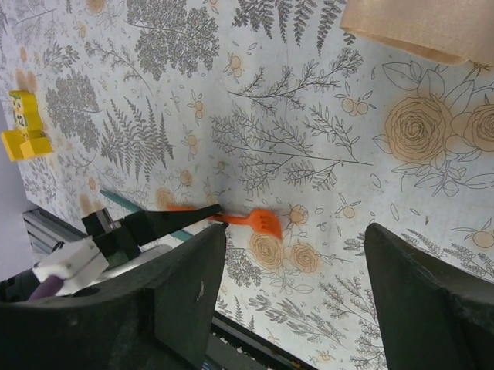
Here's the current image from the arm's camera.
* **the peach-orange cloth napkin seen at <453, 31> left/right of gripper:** right
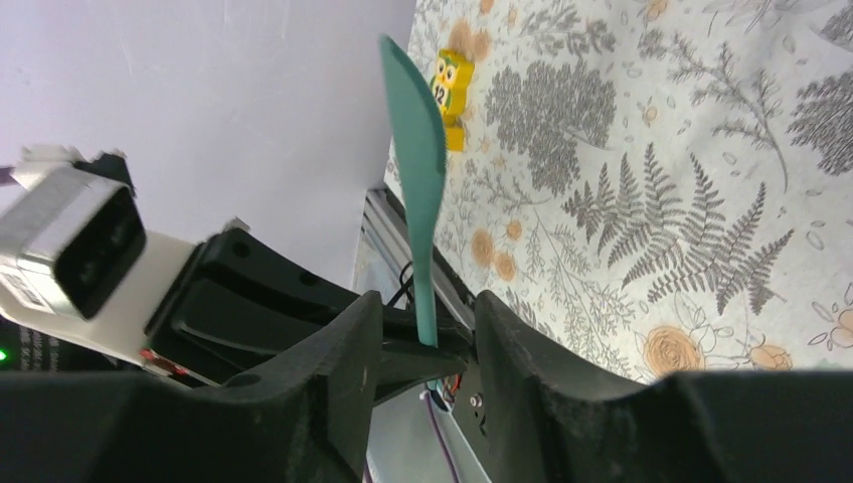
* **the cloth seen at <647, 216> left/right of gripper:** right
